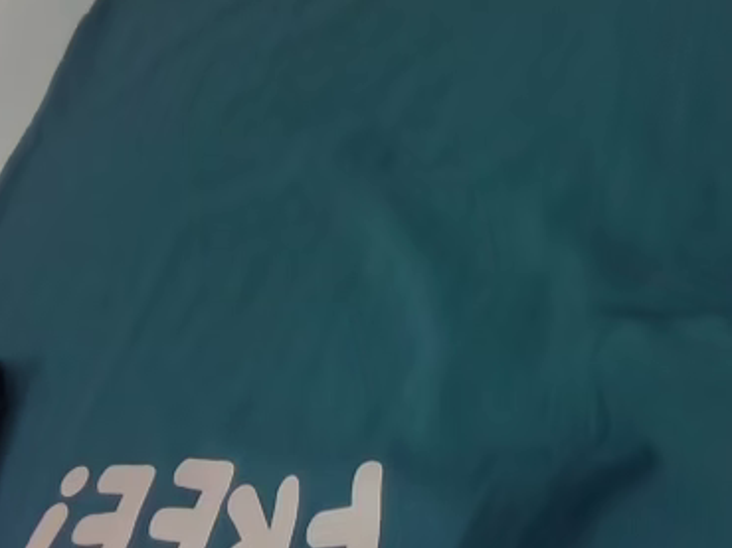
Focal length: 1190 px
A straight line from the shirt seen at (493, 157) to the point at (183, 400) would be 15.9 cm long.
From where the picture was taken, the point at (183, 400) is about 49.6 cm away.
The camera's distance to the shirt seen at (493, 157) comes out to 46.8 cm.
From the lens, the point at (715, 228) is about 38.1 cm away.
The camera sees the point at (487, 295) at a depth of 42.5 cm.
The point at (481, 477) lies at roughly 38.0 cm from the camera.
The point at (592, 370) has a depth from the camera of 37.8 cm.
